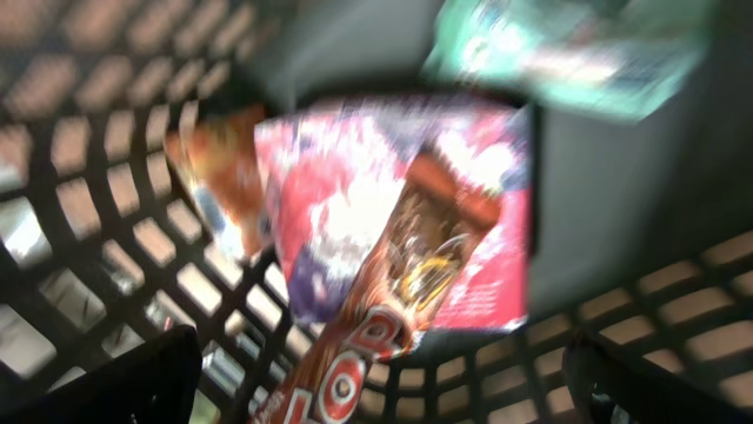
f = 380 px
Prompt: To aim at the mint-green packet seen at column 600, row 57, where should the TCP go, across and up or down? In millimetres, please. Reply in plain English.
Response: To point right at the mint-green packet seen at column 600, row 57, I need to shift 92 millimetres to the right and 61 millimetres up.

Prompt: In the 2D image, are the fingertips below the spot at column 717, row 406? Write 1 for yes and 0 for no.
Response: 0.

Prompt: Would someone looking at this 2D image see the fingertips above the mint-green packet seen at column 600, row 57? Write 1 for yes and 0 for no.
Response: 0.

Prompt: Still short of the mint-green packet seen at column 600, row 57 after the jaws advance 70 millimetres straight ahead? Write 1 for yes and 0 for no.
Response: 1

